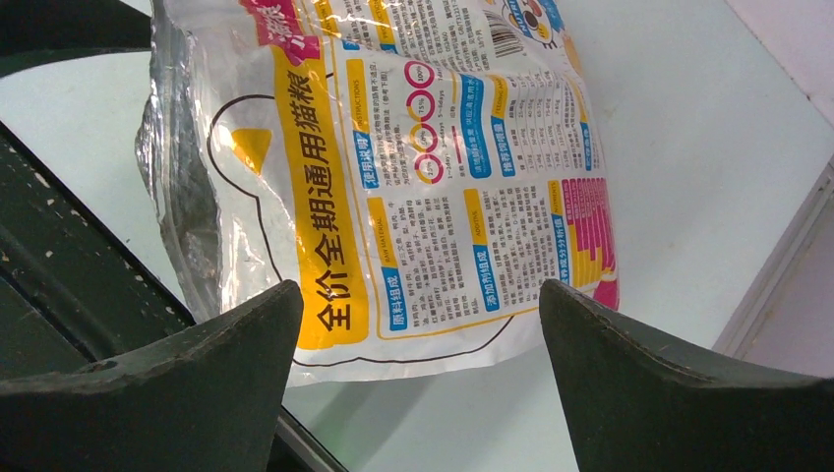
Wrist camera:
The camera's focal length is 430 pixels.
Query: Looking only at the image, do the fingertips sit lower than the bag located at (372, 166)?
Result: Yes
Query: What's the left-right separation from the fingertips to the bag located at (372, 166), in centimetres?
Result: Left 2.6 cm
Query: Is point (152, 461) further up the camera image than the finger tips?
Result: No
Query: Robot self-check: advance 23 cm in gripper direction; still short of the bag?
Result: No
